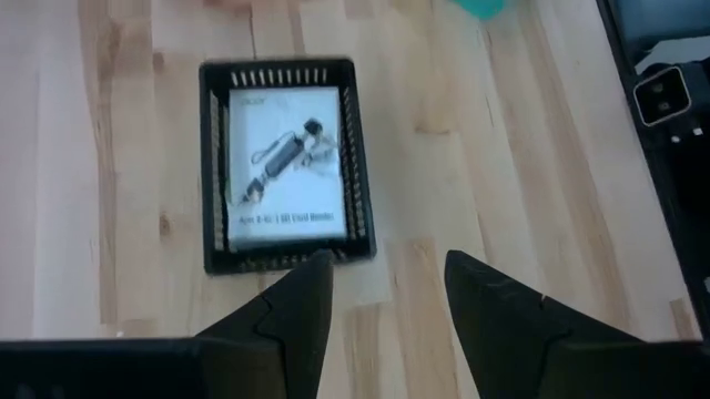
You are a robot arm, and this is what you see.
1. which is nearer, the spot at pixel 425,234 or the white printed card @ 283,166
white printed card @ 283,166
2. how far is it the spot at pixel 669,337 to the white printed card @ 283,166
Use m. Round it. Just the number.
0.36
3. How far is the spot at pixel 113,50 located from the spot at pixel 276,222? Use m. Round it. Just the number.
0.21
